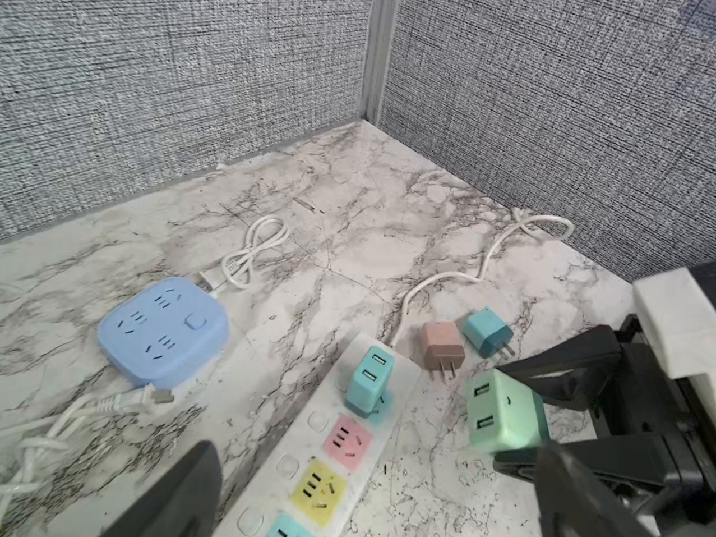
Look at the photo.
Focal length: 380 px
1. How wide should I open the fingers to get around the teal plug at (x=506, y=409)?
Maybe 0.045 m.
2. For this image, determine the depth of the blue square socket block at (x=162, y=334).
0.355 m from the camera.
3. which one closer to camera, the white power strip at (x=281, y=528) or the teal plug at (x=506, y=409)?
That would be the teal plug.
